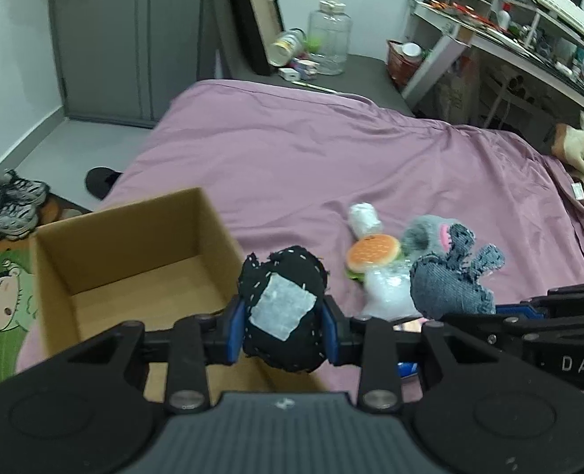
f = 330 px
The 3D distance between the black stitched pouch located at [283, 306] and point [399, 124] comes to 0.568 m.
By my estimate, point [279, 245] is 0.370 m from the camera.
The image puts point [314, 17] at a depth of 0.749 m.
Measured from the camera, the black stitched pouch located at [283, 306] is 0.138 m away.
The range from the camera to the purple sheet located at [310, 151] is 0.488 m.
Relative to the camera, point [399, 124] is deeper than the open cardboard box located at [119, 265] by 0.316 m.
